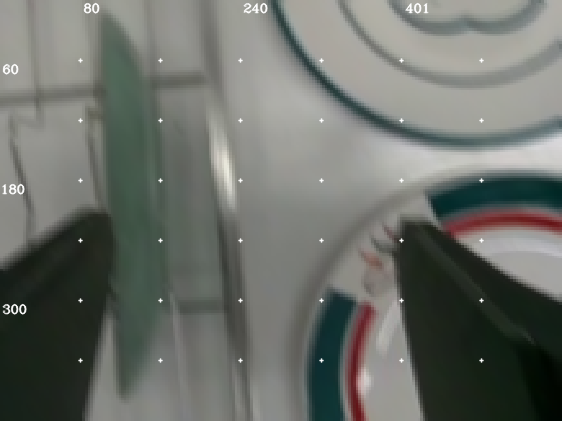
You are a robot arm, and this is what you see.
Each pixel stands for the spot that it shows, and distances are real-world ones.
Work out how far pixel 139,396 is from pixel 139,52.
About 17.5 centimetres apart.

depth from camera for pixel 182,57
Approximately 36.3 centimetres.

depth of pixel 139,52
36.3 centimetres, roughly.

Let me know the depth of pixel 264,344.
I'd say 36.9 centimetres.

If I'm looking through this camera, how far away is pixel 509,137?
Around 34.9 centimetres.

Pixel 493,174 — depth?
33.7 centimetres, roughly.

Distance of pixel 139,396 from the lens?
37.6 centimetres, roughly.

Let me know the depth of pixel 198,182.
Somewhere near 36.6 centimetres.

